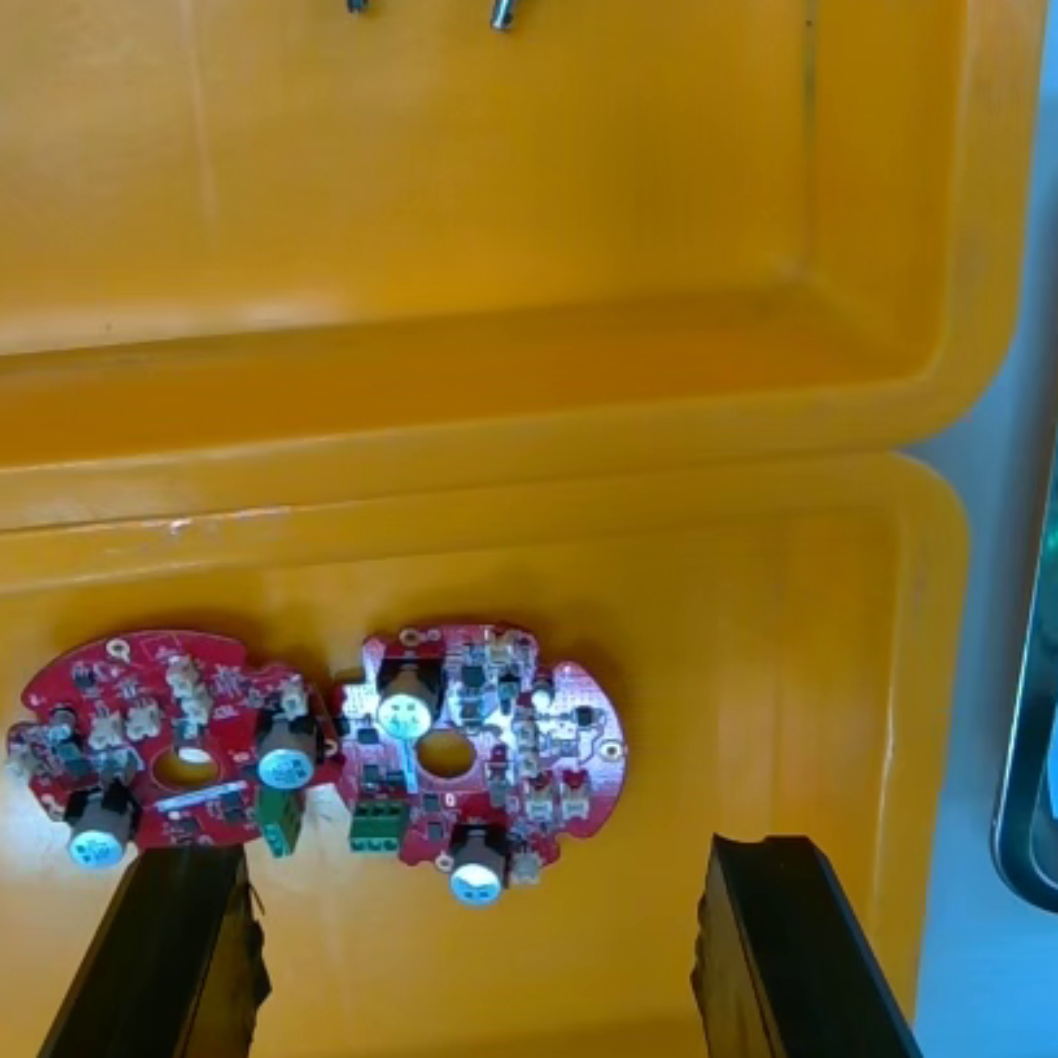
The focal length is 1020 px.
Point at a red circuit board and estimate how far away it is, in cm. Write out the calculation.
Pixel: (146, 714)
Endpoints: (9, 739), (335, 739)
Size in the image = 335 − 9 = 326 px
True size ≈ 9.3 cm
Distance = focal length × true size ÷ size in the image = 1020 × 9.3 ÷ 326 = 29.1 cm
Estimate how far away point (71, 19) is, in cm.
24.0
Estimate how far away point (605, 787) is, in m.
0.305
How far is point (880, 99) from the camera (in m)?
0.225
